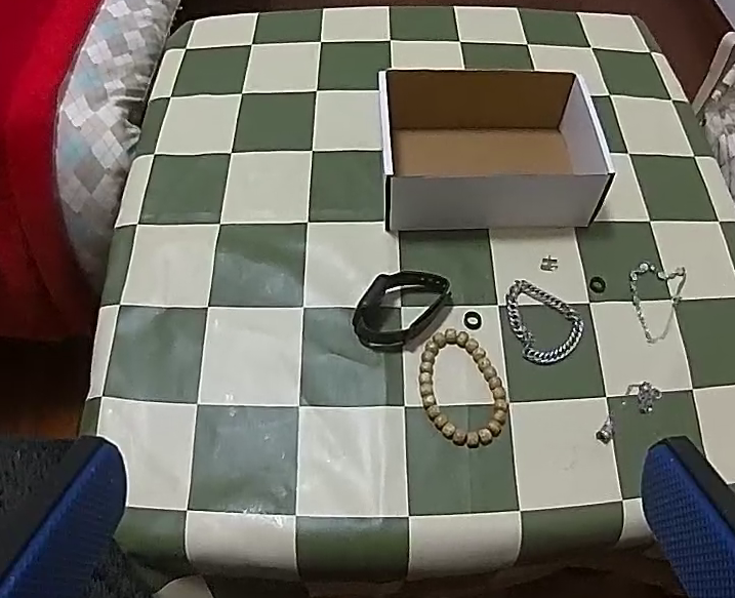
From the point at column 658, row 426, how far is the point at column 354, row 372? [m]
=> Around 0.232 m.
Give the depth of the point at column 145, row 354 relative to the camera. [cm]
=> The depth is 46.2 cm.
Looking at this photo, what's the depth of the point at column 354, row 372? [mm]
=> I'd estimate 455 mm.
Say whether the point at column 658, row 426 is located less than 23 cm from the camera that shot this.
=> No.
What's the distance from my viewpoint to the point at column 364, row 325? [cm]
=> 45.6 cm from the camera.
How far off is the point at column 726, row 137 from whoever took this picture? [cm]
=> Its depth is about 87.3 cm.
